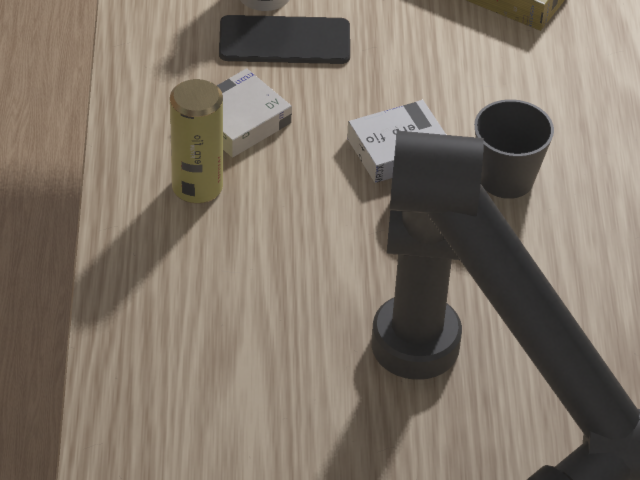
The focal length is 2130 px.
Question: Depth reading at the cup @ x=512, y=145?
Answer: The range from the camera to the cup @ x=512, y=145 is 2.2 m.

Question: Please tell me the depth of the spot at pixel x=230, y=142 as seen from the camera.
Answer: The depth of the spot at pixel x=230, y=142 is 2.2 m.

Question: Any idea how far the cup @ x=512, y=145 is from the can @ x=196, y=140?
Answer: Between the cup @ x=512, y=145 and the can @ x=196, y=140, the distance is 0.3 m.

